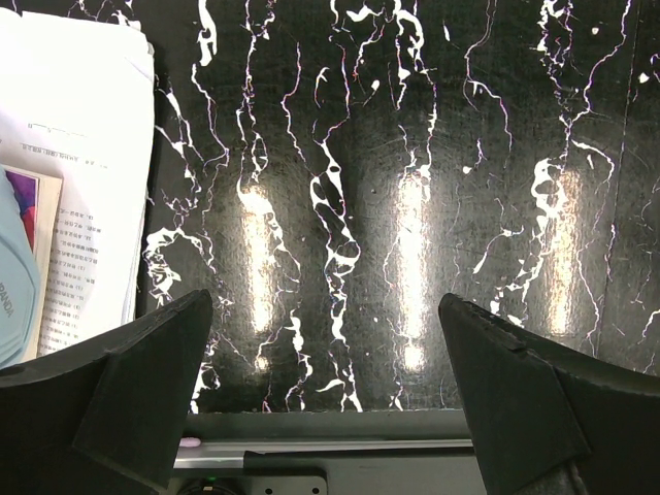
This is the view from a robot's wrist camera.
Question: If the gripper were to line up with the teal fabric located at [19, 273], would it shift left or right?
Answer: Left

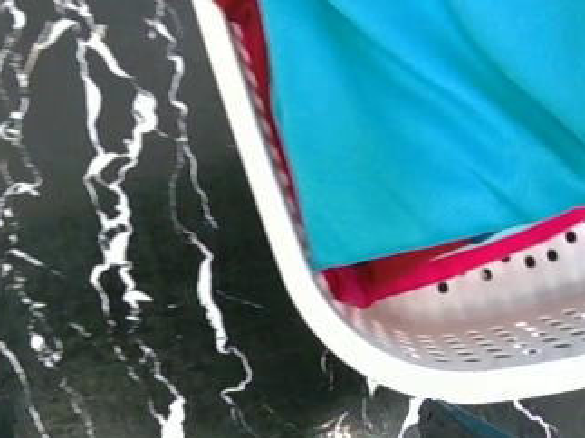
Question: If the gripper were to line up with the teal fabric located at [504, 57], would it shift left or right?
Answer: Right

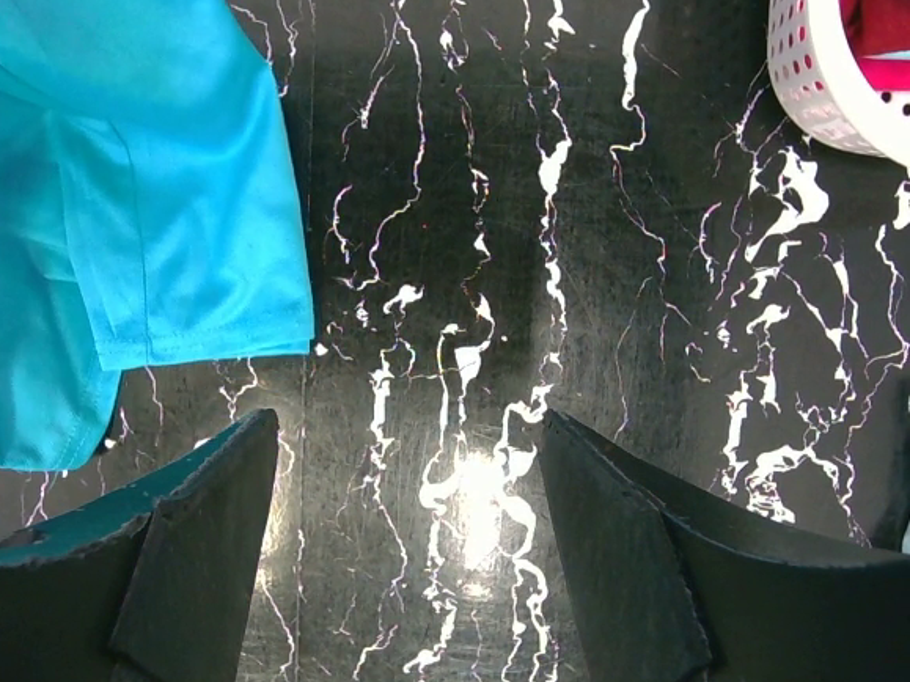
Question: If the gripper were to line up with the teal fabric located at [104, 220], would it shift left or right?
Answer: Left

